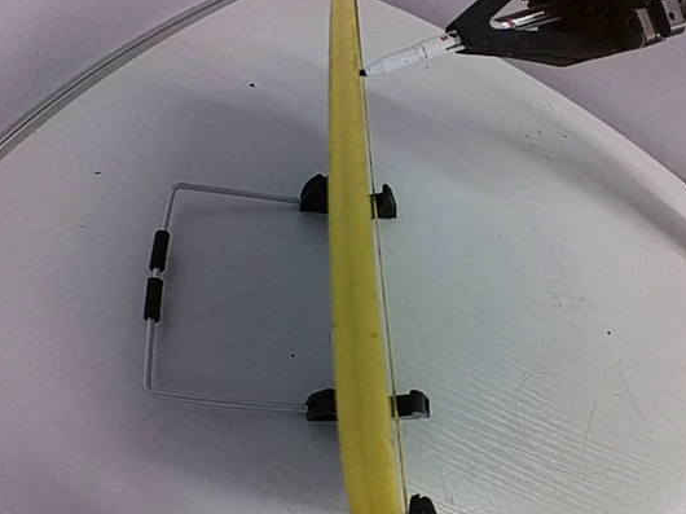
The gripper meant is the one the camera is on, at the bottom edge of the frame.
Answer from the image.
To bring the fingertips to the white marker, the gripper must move 2.1 centimetres right, 11.2 centimetres up and 15.3 centimetres forward.
